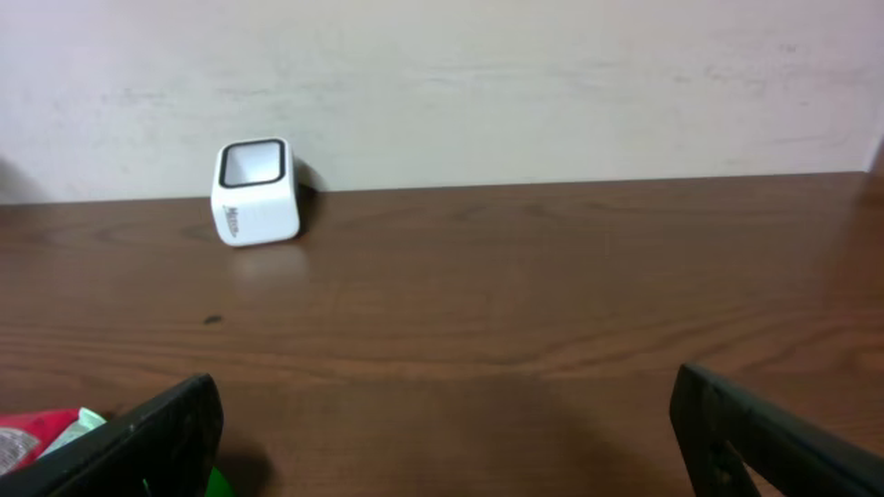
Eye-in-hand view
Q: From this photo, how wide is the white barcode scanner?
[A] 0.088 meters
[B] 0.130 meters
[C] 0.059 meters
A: A
